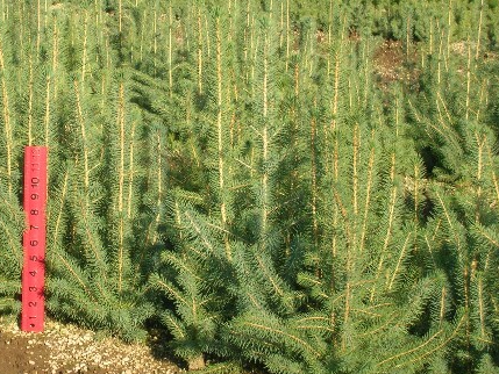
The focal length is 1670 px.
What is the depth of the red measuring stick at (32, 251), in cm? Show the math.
Endpoints: (36, 146), (32, 331)
Real size ≈ 30.7 cm
Size in pixels = √((36 - 32)² + (331 - 146)²) = 185 px
Depth = focal length · real size / size in pixels = 1670 · 30.7 / 185 = 277.1 cm
